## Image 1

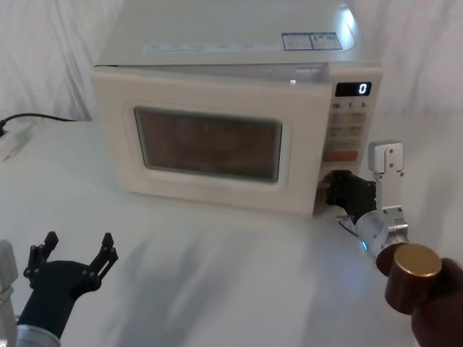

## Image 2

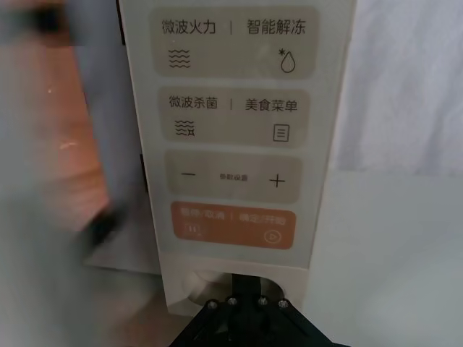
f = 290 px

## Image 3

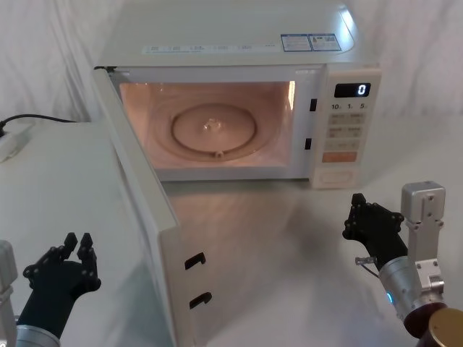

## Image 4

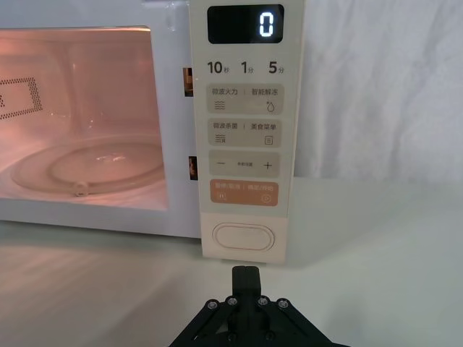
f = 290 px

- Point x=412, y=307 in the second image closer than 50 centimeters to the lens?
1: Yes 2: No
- 1
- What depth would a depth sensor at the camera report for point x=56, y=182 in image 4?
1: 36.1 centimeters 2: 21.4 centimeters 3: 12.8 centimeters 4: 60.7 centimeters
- 1
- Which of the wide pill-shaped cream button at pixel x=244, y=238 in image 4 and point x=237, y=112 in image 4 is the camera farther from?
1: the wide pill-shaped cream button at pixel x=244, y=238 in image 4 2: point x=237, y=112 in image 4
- 1
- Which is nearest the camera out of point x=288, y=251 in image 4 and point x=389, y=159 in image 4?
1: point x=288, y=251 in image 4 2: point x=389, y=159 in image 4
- 1
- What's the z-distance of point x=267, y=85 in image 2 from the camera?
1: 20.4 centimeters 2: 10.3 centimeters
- 2
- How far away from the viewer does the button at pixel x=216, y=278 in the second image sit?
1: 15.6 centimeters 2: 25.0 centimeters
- 1
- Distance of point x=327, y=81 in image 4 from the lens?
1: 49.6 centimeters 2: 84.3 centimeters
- 1
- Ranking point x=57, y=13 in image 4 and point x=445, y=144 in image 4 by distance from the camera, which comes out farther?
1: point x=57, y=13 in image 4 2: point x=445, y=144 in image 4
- 2
